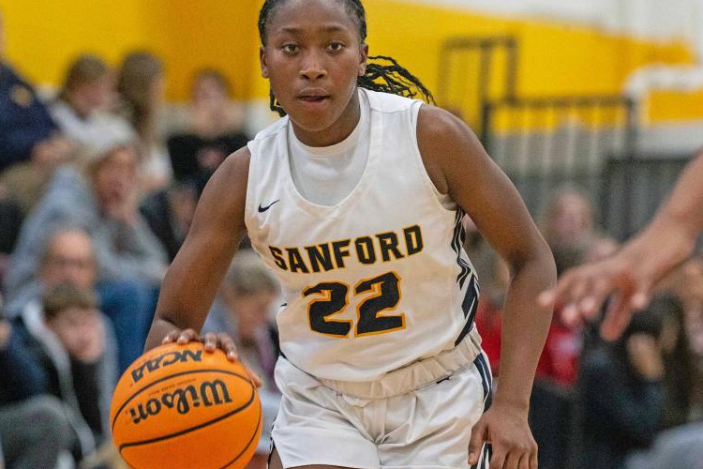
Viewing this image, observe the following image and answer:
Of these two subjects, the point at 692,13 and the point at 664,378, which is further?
the point at 692,13

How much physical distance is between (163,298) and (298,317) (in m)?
0.40

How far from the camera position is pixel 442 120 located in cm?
764

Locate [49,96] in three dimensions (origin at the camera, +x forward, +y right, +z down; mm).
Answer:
(18869, -2125, -972)

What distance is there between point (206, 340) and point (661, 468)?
934cm

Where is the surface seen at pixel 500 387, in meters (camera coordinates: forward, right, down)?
(7.29, 0.40, 0.42)

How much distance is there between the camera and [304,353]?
7756mm

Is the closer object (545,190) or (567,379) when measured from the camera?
(567,379)

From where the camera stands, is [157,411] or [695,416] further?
[695,416]

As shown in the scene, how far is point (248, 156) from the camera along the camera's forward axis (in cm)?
786

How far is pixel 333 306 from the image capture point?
7.64 m

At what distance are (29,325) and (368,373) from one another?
6.49 m

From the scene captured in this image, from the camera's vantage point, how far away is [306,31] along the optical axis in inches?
290

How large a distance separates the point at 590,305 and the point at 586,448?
41.4 feet

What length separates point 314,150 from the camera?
777 cm

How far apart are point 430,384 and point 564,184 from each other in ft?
58.7

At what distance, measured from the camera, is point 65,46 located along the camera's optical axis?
20183 mm

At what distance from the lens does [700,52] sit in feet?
97.8

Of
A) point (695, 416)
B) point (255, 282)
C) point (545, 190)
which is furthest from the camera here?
point (545, 190)

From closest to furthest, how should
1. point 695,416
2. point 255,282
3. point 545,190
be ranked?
point 255,282
point 695,416
point 545,190

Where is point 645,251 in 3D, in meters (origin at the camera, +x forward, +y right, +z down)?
(4.50, 0.49, 0.03)

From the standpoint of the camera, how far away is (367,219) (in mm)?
7524

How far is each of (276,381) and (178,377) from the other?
27.8 inches
